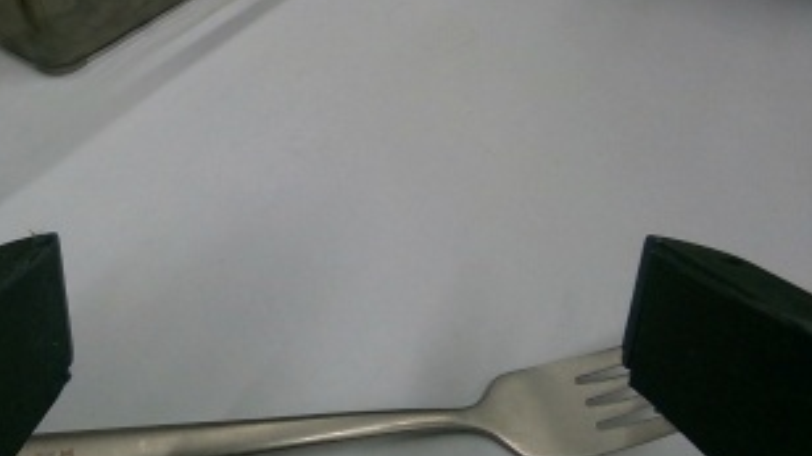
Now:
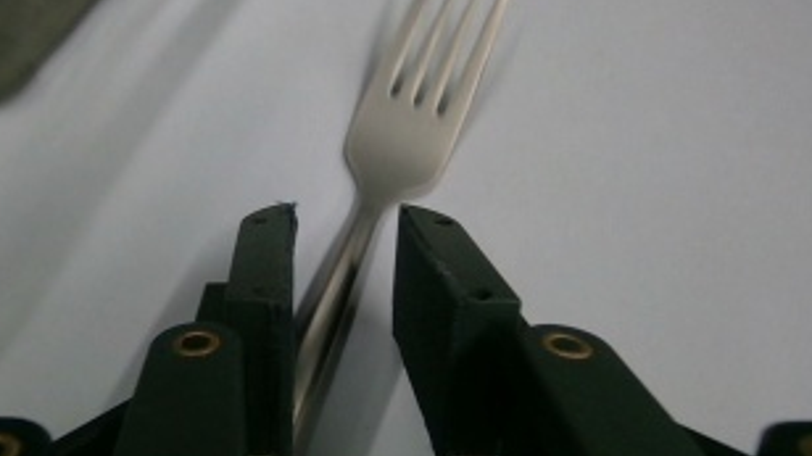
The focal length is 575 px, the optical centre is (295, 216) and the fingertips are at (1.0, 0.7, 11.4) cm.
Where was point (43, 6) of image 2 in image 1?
[98, 24]
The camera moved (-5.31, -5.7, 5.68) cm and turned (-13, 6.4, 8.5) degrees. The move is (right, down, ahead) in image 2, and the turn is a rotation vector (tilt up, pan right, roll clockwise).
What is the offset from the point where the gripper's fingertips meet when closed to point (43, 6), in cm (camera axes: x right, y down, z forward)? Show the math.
In image 1: (98, 24)
Lens distortion: small
Corrected for the turn = (98, 24) rotated by (13, -6.4, -8.5) degrees = (-45, -107)
Disparity in y = -107 - 6 = -113 px
Pixels from centre = -107 - 216 = -323 px
Depth = (focal length * move down - pixels from centre * move ahead) / disparity = (575 * (-5.7) - (-323) * 5.68) / (-113) = (-3277.5 - (-1834.64)) / (-113) = -1442.86 / (-113) = 12.8 cm
Right of the camera = (x - centre x) * depth / focal length = (43 - 295) * 12.8 / 575 = -5.6 cm
Down from the camera = (y - centre y) * depth / focal length = (6 - 216) * 12.8 / 575 = -4.7 cm
Offset = (right, down, depth) - fingertips = (-5.6, -4.7, 12.8) - (1.0, 0.7, 11.4) = (-6.6, -5.4, 1.4) cm
Between the fingers? no
